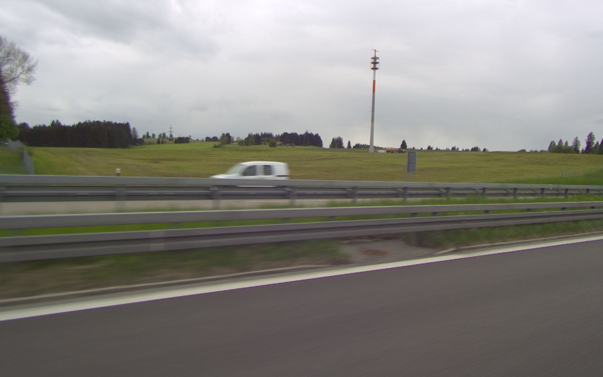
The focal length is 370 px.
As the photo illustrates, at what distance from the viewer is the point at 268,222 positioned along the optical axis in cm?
730

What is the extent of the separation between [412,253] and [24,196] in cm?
784

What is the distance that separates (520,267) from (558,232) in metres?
5.21

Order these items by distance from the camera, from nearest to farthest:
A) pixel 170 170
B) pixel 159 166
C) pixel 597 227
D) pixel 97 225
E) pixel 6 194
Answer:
1. pixel 97 225
2. pixel 6 194
3. pixel 597 227
4. pixel 170 170
5. pixel 159 166

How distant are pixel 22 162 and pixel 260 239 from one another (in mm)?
52005

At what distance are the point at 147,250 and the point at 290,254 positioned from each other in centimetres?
230

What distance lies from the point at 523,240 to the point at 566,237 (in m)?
2.03

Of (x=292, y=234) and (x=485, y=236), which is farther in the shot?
(x=485, y=236)

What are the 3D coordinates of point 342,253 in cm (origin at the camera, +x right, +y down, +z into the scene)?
(77, 115, 696)

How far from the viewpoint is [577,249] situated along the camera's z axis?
871 cm

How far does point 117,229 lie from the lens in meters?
6.33

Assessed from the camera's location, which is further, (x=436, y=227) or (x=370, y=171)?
(x=370, y=171)

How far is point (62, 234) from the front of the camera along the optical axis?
5.97 m

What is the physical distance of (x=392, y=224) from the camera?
7.91 metres

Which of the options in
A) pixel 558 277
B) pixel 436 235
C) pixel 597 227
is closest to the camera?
pixel 558 277

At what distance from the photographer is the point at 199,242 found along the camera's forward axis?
5.92 m

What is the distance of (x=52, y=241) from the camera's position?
5006mm

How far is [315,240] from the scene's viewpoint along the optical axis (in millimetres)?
7131

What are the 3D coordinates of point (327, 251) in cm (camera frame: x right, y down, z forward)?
(48, 112, 690)

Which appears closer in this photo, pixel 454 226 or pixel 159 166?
pixel 454 226

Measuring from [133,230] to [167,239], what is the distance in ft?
2.66

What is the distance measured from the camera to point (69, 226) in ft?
17.4

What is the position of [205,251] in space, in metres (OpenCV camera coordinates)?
(-1.54, 0.97, 6.07)
